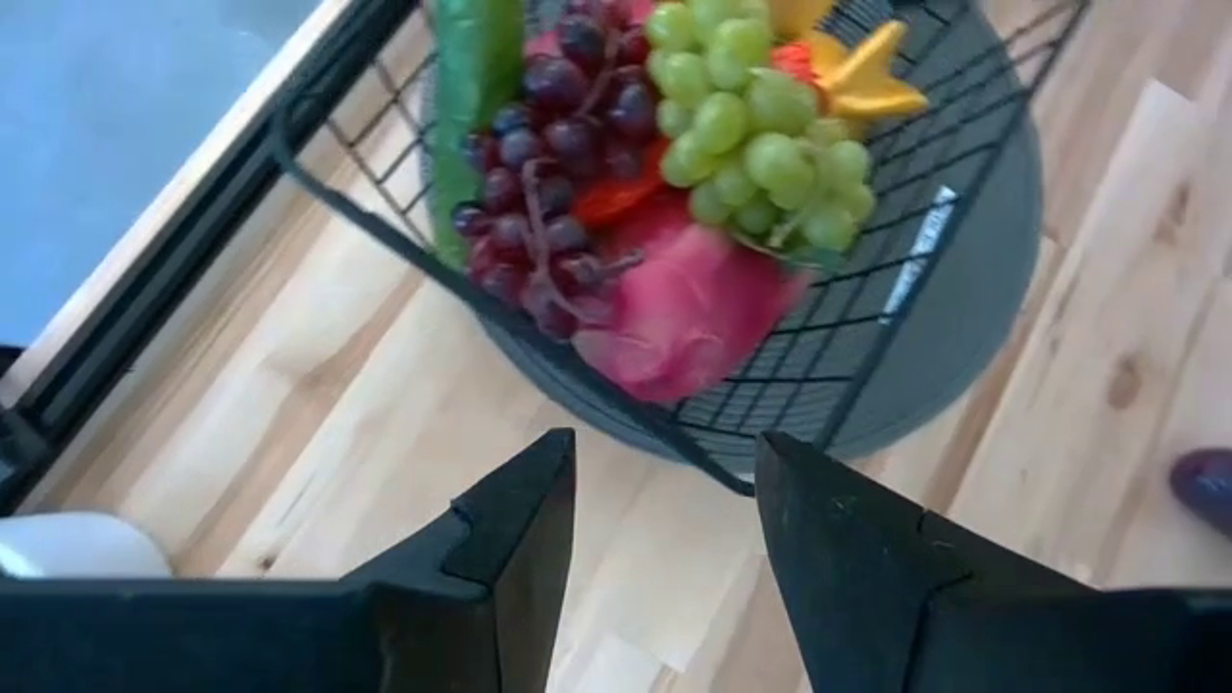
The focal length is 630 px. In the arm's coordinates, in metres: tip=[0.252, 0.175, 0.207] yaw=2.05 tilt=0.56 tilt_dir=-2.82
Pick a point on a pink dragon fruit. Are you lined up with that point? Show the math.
Pink dragon fruit: pixel (686, 307)
Going straight down, the gripper lands at: (600, 473)
Error right in the image: about 0.030 m
Error up in the image: about 0.066 m
Image right, in the arm's axes = (cos(yaw), sin(yaw)) = (cos(2.05), sin(2.05)) = (-0.461, 0.887)
Image up, in the arm's axes = (-sin(yaw), cos(yaw)) = (-0.887, -0.461)
Move = error right * image right + error up * image up = 0.030 * (-0.461, 0.887) + 0.066 * (-0.887, -0.461) = (-0.072, -0.004) m
New position = tip + move = (0.252, 0.175) + (-0.072, -0.004) = (0.180, 0.171) m
Length of the move = sqrt((-0.072)^2 + (-0.004)^2) = 0.072 m
Lined up (within 0.02 m)? 0.072 >= 0.02, so no
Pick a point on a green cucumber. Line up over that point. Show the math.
Green cucumber: pixel (472, 56)
Going straight down, the gripper lands at: (600, 473)
Error right in the image: about -0.056 m
Error up in the image: about 0.154 m
Image right, in the arm's axes = (cos(yaw), sin(yaw)) = (cos(2.05), sin(2.05)) = (-0.461, 0.887)
Image up, in the arm's axes = (-sin(yaw), cos(yaw)) = (-0.887, -0.461)
Move = error right * image right + error up * image up = -0.056 * (-0.461, 0.887) + 0.154 * (-0.887, -0.461) = (-0.111, -0.121) m
New position = tip + move = (0.252, 0.175) + (-0.111, -0.121) = (0.141, 0.054) m
Length of the move = sqrt((-0.111)^2 + (-0.121)^2) = 0.164 m
Lined up already (within 0.02 m)? 0.164 >= 0.02, so no
